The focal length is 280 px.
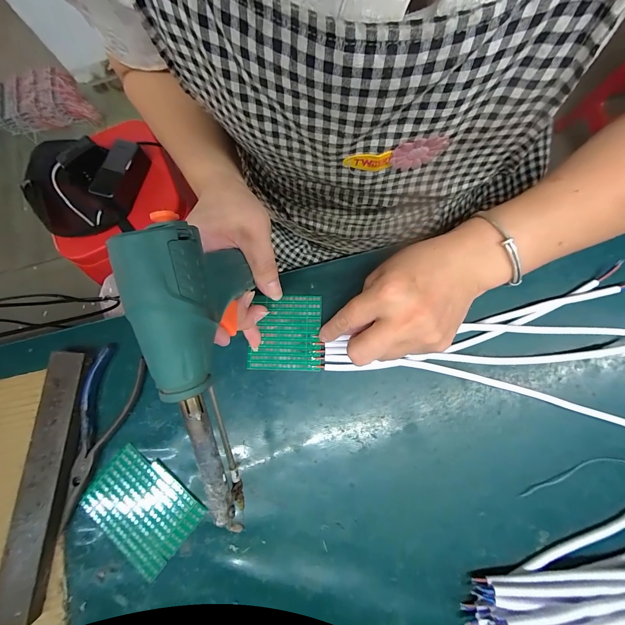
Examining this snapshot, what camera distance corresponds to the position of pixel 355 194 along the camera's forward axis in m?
0.274

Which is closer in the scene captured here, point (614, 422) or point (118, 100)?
point (614, 422)

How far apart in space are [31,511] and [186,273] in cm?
26.2

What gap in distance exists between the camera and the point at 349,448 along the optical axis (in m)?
0.246

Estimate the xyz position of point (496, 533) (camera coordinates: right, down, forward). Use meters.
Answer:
(0.153, 0.184, 0.231)

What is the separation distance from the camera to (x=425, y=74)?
5.43 inches

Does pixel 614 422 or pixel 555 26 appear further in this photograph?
pixel 614 422

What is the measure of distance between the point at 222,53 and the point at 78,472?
1.111ft

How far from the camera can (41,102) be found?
3.859ft

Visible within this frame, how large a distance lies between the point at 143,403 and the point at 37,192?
0.638 m

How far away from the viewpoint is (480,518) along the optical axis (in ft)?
0.763

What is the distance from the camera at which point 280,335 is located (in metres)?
0.260

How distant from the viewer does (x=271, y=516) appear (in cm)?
23.8

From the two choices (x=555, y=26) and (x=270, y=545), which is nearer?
(x=555, y=26)

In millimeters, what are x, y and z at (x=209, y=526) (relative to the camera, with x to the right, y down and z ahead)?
(-89, 185, 239)

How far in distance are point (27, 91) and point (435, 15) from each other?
1847mm

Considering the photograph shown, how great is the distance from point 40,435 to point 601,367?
1.639 ft

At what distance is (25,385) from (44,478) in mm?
92

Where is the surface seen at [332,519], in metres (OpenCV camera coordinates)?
(0.017, 0.177, 0.237)

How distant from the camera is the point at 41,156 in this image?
593 millimetres

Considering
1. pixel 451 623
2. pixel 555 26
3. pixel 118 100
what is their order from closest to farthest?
pixel 555 26 → pixel 451 623 → pixel 118 100

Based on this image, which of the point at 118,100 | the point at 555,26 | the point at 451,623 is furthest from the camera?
the point at 118,100

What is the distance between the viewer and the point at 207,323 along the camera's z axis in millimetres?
152
